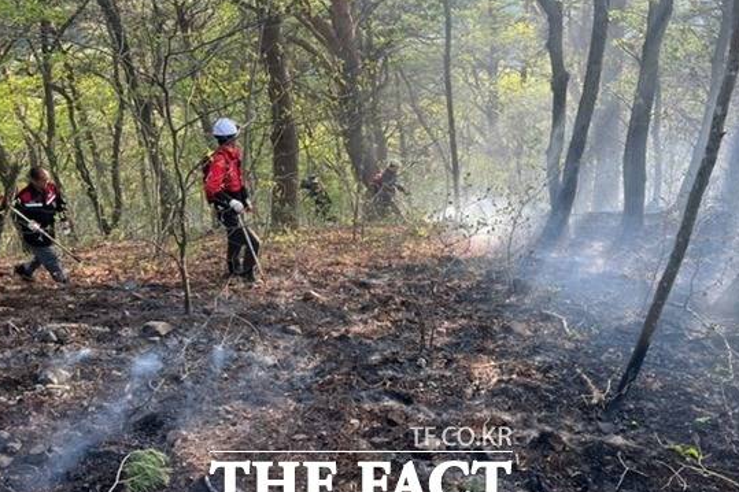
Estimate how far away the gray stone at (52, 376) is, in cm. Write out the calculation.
Edges: (37, 377), (71, 375)
Actual span ≈ 24.8 cm
Span in the image = √((71 - 37)² + (377 - 375)²) = 34 px
Focal length ≈ 710 px
Distance from the camera = focal length × actual span / span in the image = 710 × 24.8 / 34 = 517.9 cm
